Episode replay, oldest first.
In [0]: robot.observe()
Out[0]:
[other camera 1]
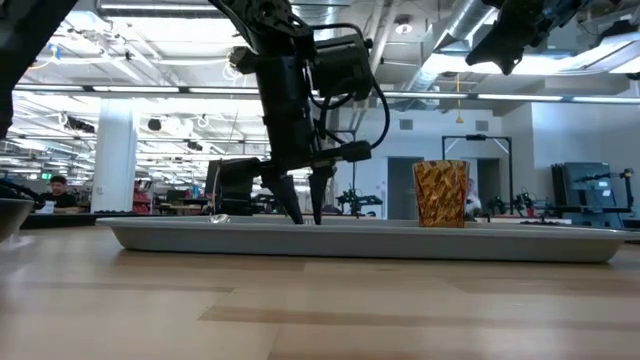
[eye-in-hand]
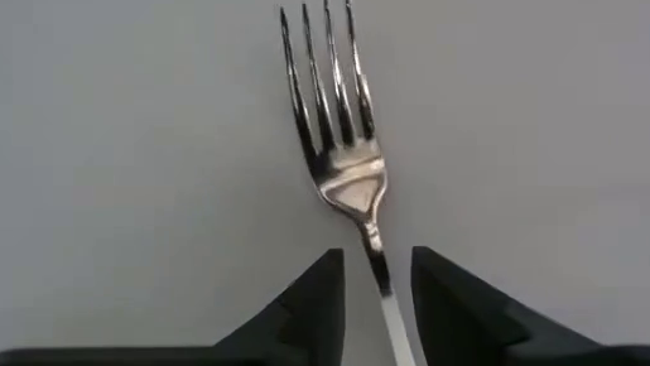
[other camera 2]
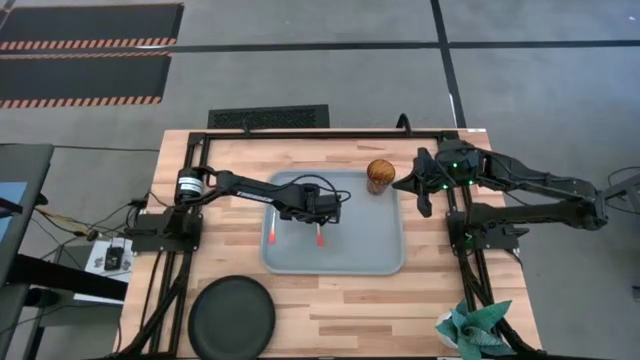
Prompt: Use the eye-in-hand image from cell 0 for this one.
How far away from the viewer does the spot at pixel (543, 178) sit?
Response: 120 millimetres

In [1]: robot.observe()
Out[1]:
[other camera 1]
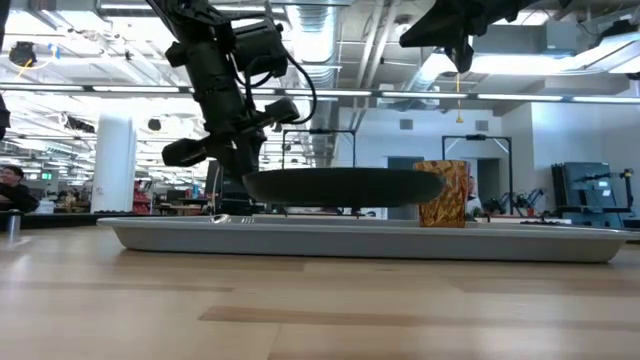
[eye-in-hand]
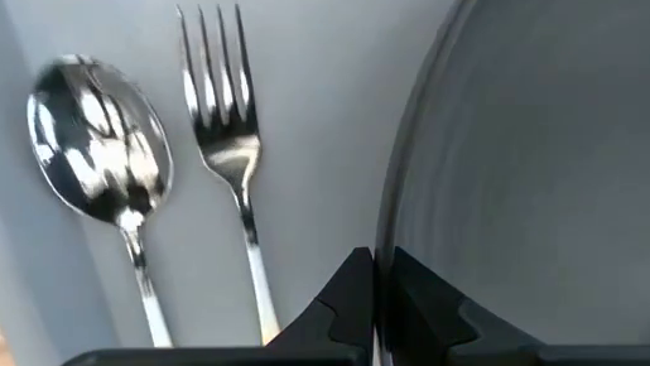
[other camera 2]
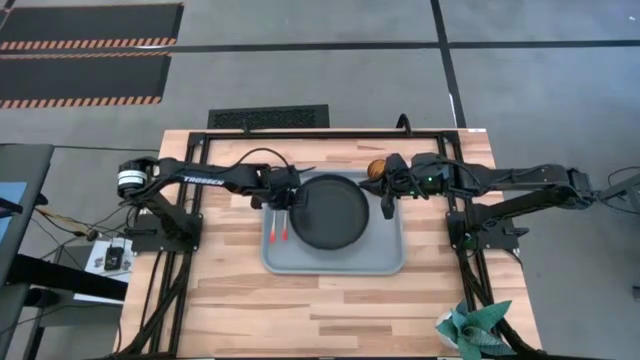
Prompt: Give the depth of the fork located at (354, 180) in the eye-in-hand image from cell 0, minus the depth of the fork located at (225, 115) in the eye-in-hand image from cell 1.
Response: -33 millimetres

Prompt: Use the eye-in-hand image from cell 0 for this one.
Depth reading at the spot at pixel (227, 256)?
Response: 105 millimetres

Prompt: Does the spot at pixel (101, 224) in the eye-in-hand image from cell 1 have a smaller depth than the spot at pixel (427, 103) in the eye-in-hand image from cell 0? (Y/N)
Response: N

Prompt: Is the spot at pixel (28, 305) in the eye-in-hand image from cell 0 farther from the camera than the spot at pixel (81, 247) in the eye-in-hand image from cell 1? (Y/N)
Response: N

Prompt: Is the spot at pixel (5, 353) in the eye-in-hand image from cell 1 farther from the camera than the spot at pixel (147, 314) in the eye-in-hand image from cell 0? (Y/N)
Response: Y

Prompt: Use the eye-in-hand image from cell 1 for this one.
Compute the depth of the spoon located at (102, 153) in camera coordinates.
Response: 124 millimetres

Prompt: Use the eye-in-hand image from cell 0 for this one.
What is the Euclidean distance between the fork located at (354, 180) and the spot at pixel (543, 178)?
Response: 60 millimetres

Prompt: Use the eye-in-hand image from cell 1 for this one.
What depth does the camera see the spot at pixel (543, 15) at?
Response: 113 millimetres

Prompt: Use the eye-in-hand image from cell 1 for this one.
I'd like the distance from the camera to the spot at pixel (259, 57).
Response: 141 millimetres

